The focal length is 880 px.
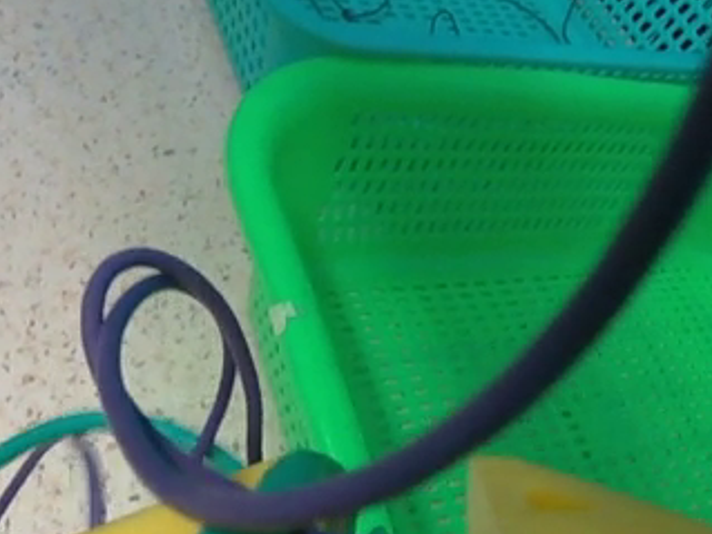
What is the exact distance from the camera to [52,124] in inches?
15.26

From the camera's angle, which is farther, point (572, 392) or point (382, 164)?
point (572, 392)

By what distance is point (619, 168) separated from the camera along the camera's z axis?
0.434 metres

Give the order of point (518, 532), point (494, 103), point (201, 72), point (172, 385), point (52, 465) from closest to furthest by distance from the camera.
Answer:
1. point (518, 532)
2. point (52, 465)
3. point (172, 385)
4. point (494, 103)
5. point (201, 72)

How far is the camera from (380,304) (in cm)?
39.3

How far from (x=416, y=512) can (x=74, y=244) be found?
171 mm

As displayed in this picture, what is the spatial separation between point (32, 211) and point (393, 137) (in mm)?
150

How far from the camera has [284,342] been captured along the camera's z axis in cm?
25.1

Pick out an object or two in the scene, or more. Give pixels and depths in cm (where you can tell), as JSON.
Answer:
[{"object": "tangled cables", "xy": [255, 528]}, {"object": "green basket", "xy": [340, 132], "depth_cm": 34.3}]

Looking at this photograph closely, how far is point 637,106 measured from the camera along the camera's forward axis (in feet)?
1.329

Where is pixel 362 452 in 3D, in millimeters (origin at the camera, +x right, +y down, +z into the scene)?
(2, 49, 239)

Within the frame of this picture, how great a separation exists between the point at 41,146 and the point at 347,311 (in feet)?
0.492

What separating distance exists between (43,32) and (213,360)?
19.0 cm

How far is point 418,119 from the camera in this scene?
0.356 meters

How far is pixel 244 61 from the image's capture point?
16.38 inches

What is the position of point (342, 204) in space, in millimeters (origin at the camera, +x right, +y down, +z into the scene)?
(-6, -27, 376)

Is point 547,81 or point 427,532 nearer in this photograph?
point 427,532

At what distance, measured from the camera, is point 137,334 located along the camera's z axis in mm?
344
